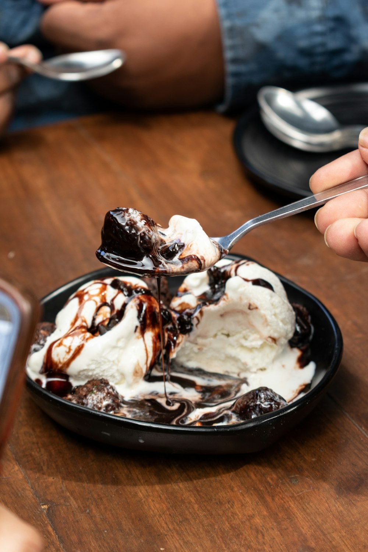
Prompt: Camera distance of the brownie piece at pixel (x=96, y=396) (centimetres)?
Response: I'd estimate 39.1 centimetres.

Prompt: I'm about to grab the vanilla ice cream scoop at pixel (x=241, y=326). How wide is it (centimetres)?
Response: Something like 5.8 centimetres.

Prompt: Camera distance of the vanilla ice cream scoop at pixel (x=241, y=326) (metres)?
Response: 0.429 metres, roughly.

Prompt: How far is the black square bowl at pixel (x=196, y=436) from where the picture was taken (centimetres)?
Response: Looks like 36.0 centimetres.

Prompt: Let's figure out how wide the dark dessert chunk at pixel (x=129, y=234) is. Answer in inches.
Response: Probably around 1.0 inches.

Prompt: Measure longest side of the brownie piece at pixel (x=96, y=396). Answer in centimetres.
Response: Estimated 2.4 centimetres.

